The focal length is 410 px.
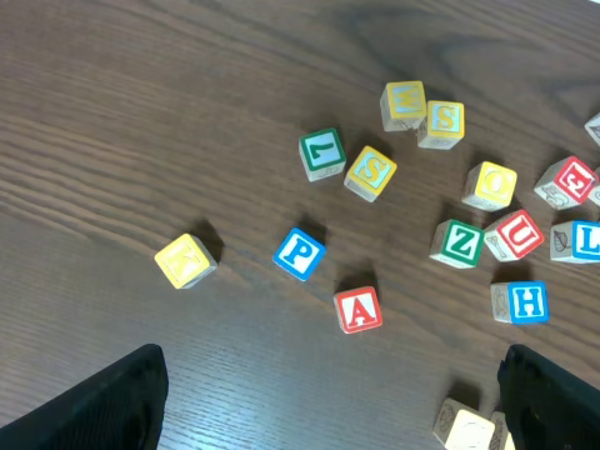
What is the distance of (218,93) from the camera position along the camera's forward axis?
0.357 metres

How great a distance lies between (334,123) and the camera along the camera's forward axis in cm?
35.2

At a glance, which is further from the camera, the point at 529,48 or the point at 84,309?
the point at 529,48

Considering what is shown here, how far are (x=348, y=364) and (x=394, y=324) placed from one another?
0.049m

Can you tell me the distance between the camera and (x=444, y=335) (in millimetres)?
324

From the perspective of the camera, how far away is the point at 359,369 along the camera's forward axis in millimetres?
321

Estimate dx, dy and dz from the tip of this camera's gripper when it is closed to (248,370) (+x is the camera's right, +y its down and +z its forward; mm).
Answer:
(-46, 80, 227)

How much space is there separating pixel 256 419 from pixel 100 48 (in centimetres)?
33.8

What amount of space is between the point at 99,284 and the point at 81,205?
0.066 metres

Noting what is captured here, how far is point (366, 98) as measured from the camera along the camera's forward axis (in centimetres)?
35.5

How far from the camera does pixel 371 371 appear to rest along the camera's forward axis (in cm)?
32.0

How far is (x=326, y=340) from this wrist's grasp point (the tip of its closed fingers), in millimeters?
237

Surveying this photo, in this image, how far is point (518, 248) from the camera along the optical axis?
30.4 cm

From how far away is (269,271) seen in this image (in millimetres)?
333

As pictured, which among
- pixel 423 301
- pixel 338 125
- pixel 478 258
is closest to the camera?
pixel 478 258

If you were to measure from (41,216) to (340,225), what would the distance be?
0.793 ft

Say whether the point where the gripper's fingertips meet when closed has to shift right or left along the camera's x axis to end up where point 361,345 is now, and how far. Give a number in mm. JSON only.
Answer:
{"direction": "right", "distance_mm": 44}

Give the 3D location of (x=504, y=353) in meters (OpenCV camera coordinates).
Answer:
(0.168, 0.106, 0.321)

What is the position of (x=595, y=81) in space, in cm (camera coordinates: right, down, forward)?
(27.6, -13.4, 35.6)

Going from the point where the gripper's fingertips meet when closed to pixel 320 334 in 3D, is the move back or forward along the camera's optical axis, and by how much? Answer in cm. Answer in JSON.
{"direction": "forward", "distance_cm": 23.0}

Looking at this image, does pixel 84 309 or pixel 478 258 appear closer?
pixel 478 258

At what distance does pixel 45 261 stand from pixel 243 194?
0.538 ft

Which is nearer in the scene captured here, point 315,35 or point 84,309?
point 84,309

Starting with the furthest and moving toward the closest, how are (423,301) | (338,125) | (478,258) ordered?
(338,125), (423,301), (478,258)

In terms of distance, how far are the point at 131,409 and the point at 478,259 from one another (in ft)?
0.906

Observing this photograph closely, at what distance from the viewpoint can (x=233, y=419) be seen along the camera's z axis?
0.316 meters

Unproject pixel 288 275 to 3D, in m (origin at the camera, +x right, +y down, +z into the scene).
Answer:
(-0.009, 0.041, 0.332)
